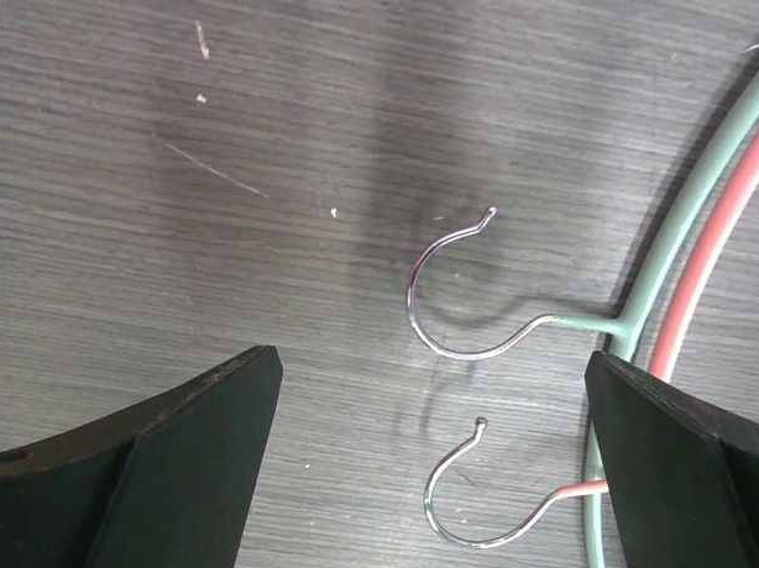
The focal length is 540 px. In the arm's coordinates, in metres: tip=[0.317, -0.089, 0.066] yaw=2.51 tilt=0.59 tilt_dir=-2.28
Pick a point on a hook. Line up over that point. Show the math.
Hook: pixel (586, 488)
Going straight down, the gripper lands at: (424, 307)
Error right in the image ≈ 0.068 m
Error up in the image ≈ -0.081 m
Image right, in the arm's axes = (cos(yaw), sin(yaw)) = (cos(2.51), sin(2.51)) = (-0.807, 0.590)
Image up, in the arm's axes = (-sin(yaw), cos(yaw)) = (-0.590, -0.807)
Move = error right × image right + error up × image up = 0.068 × (-0.807, 0.590) + (-0.081) × (-0.590, -0.807) = (-0.007, 0.105) m
Goal = tip + move = (0.317, -0.089) + (-0.007, 0.105) = (0.310, 0.016) m
Length of the move = √((-0.007)² + 0.105²) = 0.105 m
Lined up before moving (within 0.02 m)? 0.105 ≥ 0.02, so no
